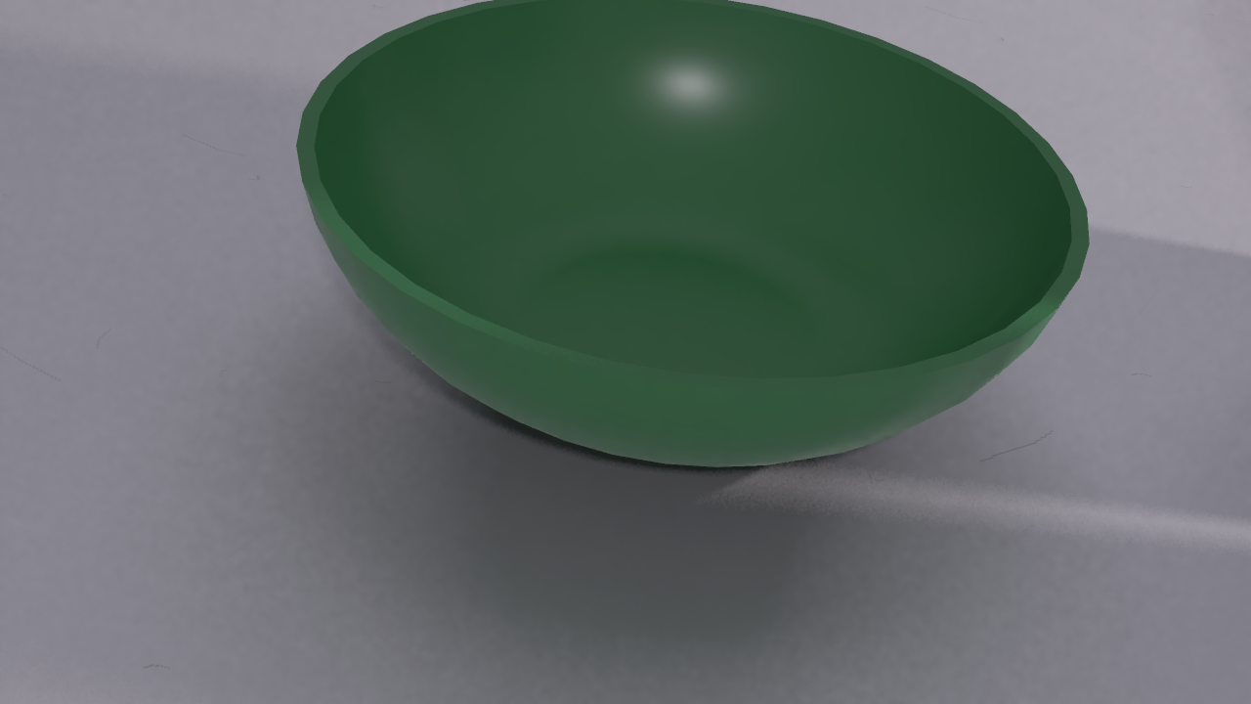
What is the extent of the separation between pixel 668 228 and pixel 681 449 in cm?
9.8

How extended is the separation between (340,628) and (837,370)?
110 mm

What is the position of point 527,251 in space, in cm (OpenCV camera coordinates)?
(-1.9, -1.9, 40.9)

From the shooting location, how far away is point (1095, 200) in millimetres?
460

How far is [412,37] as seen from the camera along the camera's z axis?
40.3 cm

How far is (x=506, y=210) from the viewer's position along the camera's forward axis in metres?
0.41

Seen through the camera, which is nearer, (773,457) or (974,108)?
(773,457)

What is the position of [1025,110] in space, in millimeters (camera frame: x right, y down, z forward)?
(91, -55, 493)

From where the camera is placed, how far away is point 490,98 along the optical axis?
418mm

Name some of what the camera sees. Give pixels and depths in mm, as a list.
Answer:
- bowl [688, 222]: 424 mm

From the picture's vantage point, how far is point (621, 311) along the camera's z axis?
39.6 cm

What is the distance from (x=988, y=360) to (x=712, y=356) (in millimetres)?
66

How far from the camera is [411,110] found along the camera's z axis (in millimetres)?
404

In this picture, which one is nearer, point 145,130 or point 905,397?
point 905,397

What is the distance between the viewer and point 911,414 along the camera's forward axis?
33.6cm

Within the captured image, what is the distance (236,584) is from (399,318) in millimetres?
48

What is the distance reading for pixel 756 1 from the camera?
52.6 centimetres
